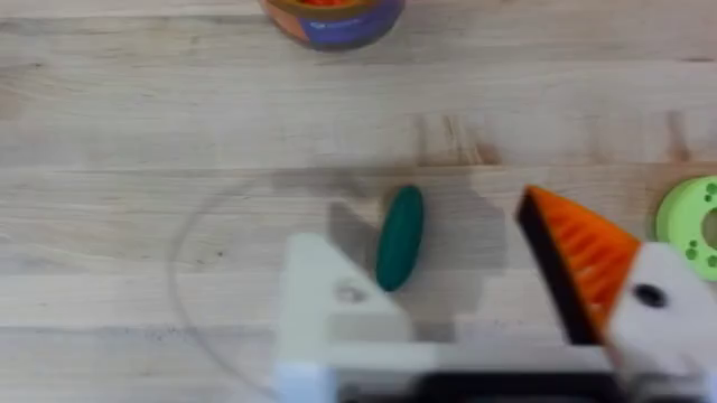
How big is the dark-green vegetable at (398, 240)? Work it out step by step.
Actual size ~ 9.5 cm
Opposite edges: (389, 292), (410, 184)
Apparent size = sqrt((410 - 389)**2 + (292 - 184)**2) = 110 px
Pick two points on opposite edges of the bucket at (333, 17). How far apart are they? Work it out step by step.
Actual size ~ 10.4 cm
Opposite edges: (277, 25), (393, 25)
Apparent size = 393 - 277 = 116 px
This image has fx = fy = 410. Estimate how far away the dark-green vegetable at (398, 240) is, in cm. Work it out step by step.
Distance = focal length * actual size / apparent size = 410 * 9.5 / 110 = 35.4 cm
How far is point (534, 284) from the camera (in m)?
0.360
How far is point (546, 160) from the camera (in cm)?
37.4
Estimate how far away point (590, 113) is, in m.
0.380
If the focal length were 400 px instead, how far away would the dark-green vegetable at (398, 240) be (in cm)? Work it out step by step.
Distance = focal length * actual size / apparent size = 400 * 9.5 / 110 = 34.5 cm
